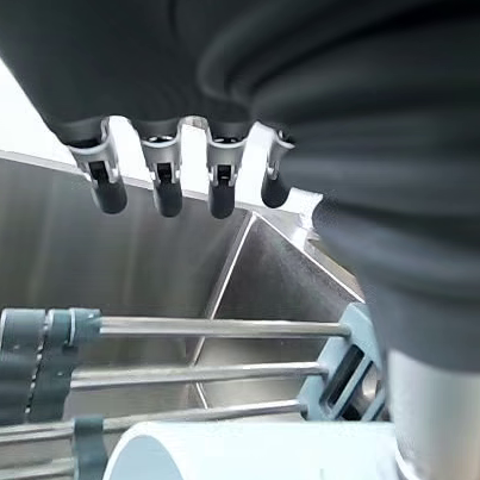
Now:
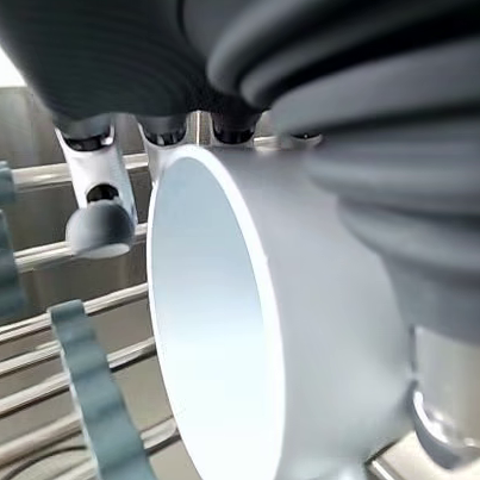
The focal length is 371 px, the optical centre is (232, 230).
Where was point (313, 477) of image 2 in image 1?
out of view
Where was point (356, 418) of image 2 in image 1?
out of view
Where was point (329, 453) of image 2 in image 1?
out of view
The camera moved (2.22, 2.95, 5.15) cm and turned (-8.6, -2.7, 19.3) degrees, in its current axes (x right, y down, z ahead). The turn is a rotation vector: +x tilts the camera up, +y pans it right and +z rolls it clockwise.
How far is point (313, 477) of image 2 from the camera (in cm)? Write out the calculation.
In image 1: out of view, so can't triangulate
Estimated depth ≈ 8.4 cm
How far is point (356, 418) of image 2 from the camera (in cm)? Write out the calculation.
In image 1: out of view, so can't triangulate
Estimated depth ≈ 8.0 cm
